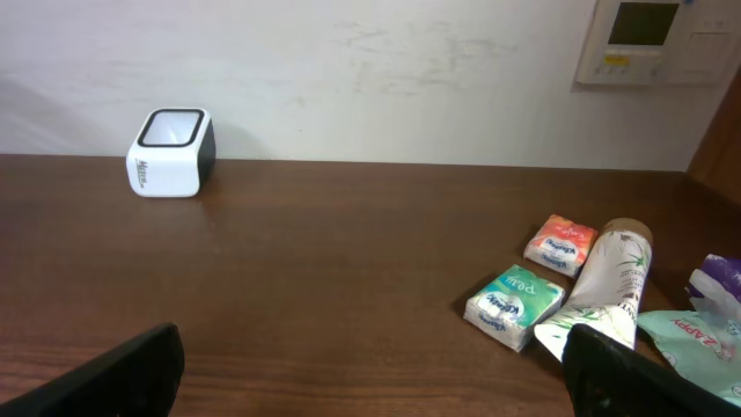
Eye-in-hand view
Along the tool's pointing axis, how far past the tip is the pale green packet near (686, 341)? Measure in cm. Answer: 14 cm
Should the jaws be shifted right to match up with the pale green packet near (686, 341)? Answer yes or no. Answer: yes
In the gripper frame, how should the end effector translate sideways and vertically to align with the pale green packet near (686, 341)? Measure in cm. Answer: 24 cm right, then 14 cm down
